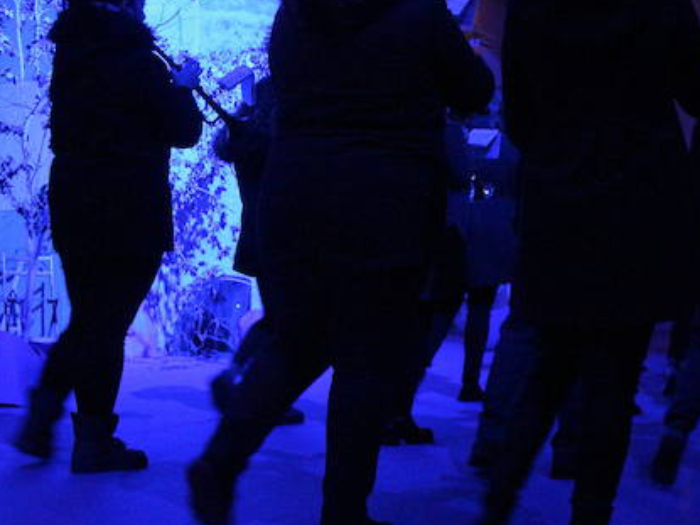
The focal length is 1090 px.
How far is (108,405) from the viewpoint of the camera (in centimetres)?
350

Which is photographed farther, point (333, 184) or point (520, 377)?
point (520, 377)

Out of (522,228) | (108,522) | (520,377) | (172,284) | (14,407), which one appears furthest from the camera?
(172,284)

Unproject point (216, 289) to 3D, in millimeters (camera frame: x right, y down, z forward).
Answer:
(-905, 183, 7784)

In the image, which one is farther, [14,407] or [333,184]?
[14,407]

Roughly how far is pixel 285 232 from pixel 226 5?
19.8ft

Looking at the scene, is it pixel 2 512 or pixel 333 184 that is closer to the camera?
pixel 333 184

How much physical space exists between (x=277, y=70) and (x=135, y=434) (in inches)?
86.9

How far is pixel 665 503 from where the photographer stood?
3040 millimetres

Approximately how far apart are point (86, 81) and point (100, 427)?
105 cm

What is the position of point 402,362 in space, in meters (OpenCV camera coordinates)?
(0.12, 0.23, 2.55)

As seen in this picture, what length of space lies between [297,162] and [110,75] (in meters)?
1.06

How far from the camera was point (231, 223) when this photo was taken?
788cm

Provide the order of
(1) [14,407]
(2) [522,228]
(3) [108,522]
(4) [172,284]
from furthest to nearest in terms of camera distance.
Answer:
(4) [172,284] → (1) [14,407] → (3) [108,522] → (2) [522,228]

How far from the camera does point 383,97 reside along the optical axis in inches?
94.9

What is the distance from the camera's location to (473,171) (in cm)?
372

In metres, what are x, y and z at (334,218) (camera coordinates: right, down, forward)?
(-0.03, -0.10, 2.41)

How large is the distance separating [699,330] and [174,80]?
185 centimetres

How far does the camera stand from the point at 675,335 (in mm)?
5046

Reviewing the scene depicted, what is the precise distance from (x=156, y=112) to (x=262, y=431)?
4.03ft

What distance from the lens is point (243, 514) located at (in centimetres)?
294

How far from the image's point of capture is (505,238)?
4.01 meters

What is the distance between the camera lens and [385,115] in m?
2.42
